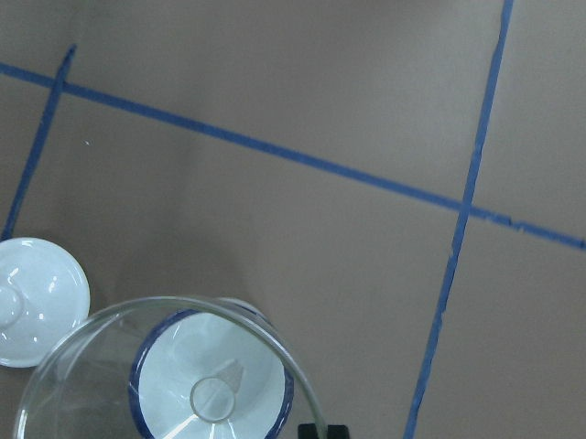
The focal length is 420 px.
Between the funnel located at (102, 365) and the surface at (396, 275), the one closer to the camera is the funnel located at (102, 365).
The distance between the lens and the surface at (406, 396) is forty centimetres.
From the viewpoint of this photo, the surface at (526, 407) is forty-one centimetres away.
